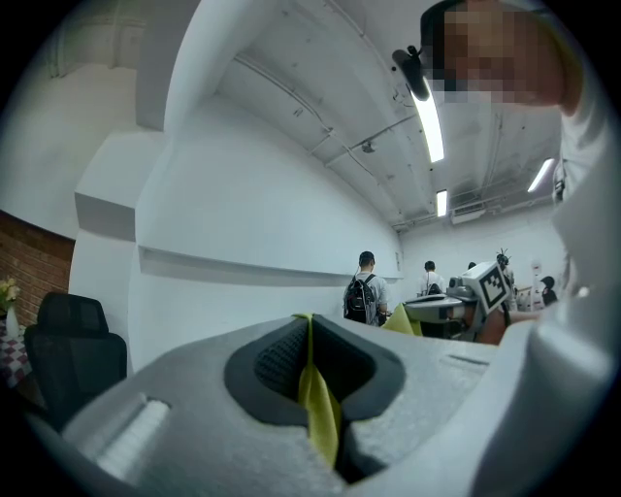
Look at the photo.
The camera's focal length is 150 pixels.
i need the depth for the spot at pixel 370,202 117.8 inches
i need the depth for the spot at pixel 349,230 83.3 inches
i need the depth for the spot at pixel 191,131 30.5 inches
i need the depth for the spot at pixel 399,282 150.3 inches
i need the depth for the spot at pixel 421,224 155.2 inches
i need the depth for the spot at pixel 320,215 67.1 inches
